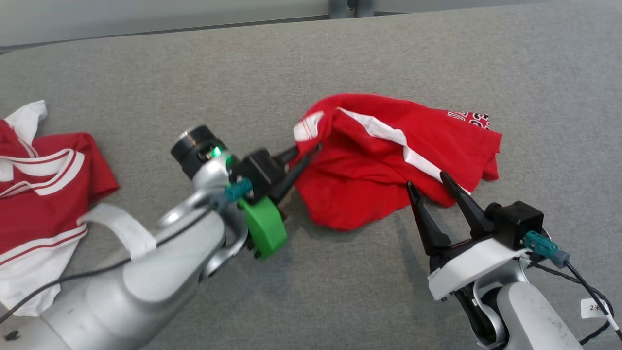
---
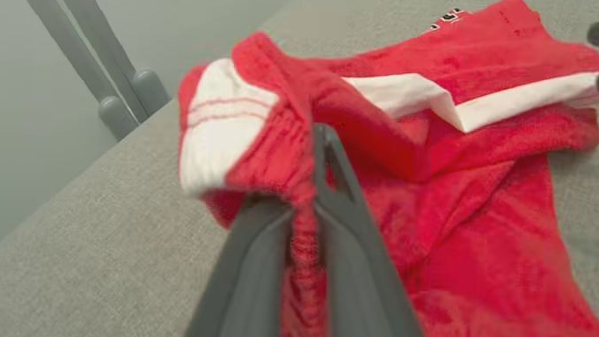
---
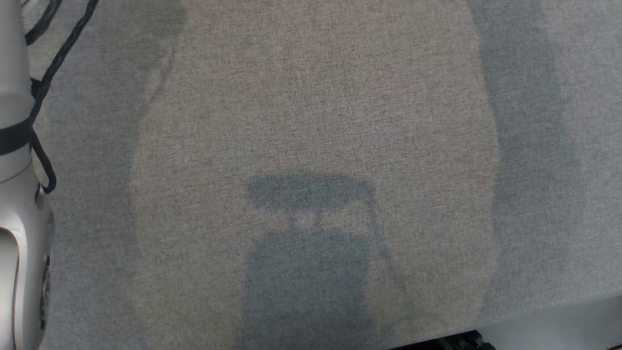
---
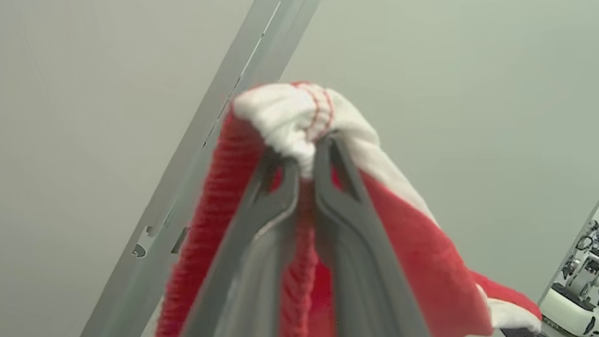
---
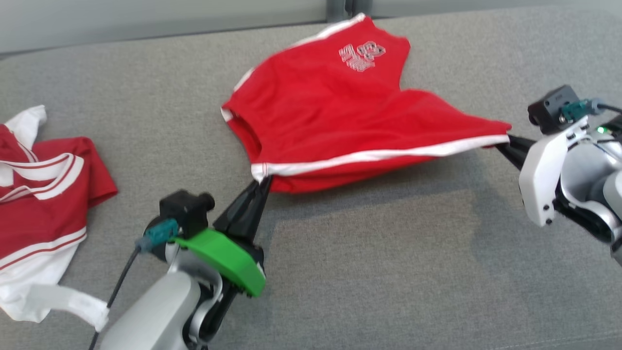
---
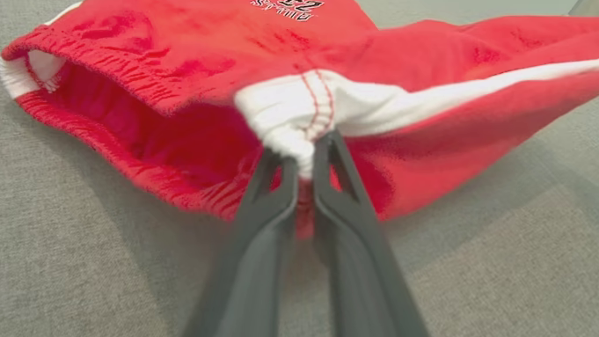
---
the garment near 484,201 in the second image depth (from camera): 0.223 m
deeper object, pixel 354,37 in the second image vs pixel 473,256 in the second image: pixel 354,37 in the second image
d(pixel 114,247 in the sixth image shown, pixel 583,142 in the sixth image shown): 0.383 m
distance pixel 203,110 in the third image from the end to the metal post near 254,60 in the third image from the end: 0.079 m
